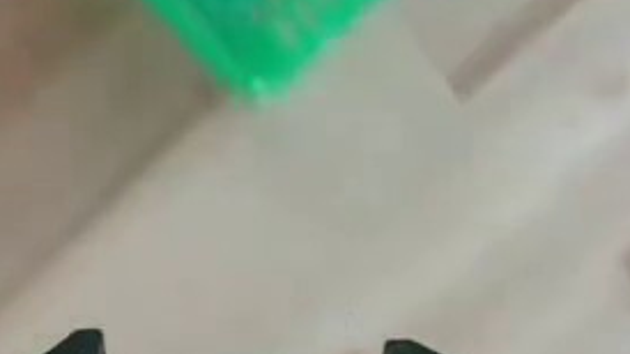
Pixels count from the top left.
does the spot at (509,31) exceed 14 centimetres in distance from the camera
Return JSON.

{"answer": true}

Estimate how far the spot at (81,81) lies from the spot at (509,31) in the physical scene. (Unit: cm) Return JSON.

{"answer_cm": 13.9}

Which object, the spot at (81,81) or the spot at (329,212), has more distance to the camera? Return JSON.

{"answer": "spot at (329,212)"}

